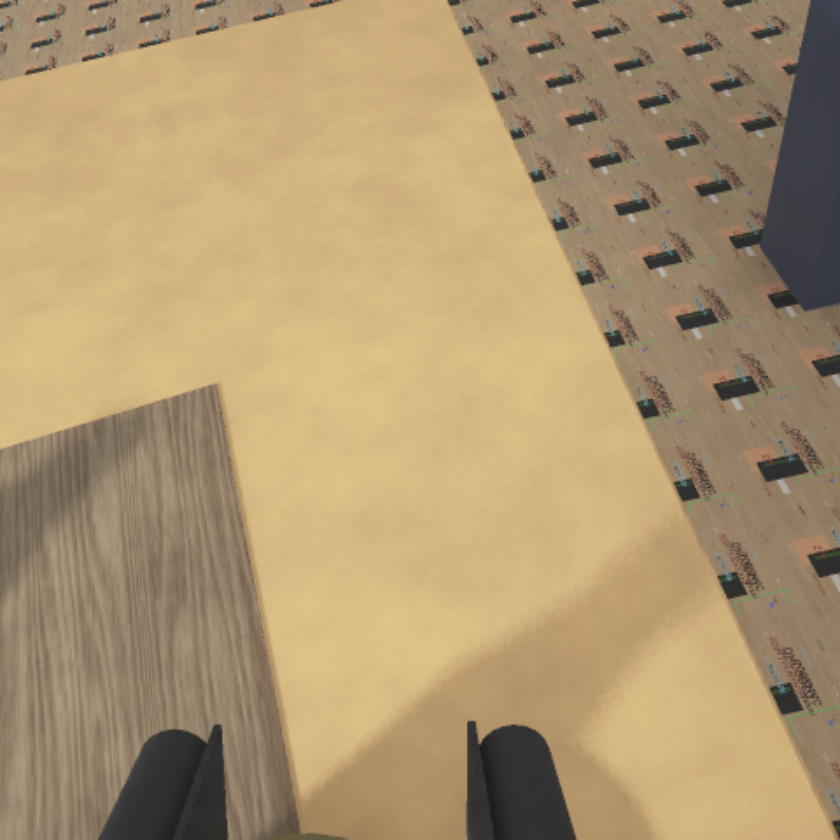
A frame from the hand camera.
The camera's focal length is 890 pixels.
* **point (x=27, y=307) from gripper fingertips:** 45 cm
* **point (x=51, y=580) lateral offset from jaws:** left by 15 cm
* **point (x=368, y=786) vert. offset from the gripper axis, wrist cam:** down by 10 cm
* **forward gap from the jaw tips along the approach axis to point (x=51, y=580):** 23 cm
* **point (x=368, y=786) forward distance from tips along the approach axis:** 14 cm
